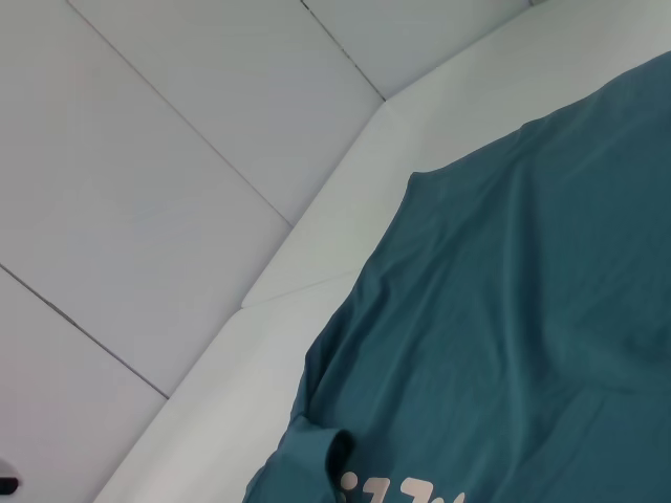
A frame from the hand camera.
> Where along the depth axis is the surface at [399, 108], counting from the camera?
About 48.5 inches
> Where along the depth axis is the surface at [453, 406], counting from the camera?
About 18.2 inches
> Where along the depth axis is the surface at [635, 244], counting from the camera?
About 17.6 inches
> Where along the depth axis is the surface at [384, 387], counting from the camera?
About 21.2 inches
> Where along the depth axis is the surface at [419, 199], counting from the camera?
About 31.4 inches
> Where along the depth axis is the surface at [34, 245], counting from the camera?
About 36.1 inches
